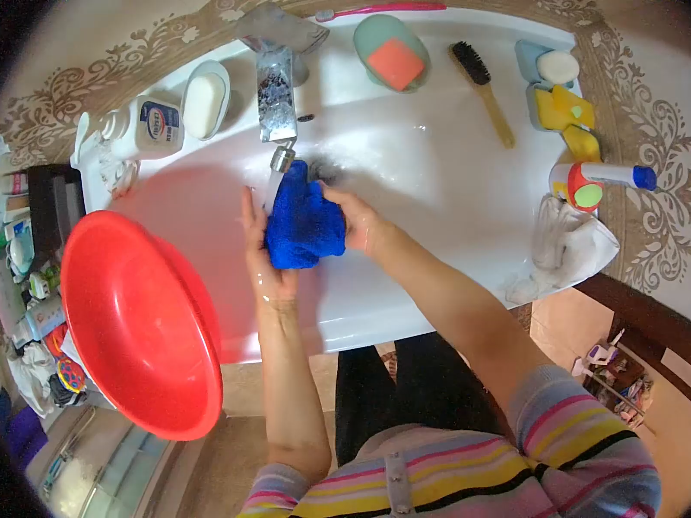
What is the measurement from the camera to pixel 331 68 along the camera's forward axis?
32.0 centimetres

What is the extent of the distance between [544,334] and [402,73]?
6.063ft

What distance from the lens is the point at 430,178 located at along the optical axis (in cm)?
45.6

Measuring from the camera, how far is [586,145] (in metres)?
0.252

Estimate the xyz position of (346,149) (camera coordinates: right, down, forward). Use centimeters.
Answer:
(0.0, -21.1, 48.5)

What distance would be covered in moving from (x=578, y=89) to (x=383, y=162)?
0.428 m

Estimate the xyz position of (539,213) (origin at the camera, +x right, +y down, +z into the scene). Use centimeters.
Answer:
(31.9, -7.7, 35.2)

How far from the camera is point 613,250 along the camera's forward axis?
11.32 inches

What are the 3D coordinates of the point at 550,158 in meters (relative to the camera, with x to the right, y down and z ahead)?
(0.337, -0.170, 0.321)

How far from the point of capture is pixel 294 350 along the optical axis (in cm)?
32.0

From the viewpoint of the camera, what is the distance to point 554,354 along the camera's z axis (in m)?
1.471

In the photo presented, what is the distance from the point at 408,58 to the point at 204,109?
263mm

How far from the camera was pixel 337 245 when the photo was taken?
1.292 ft

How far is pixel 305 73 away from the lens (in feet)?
1.000

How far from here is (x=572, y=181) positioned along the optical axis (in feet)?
0.904
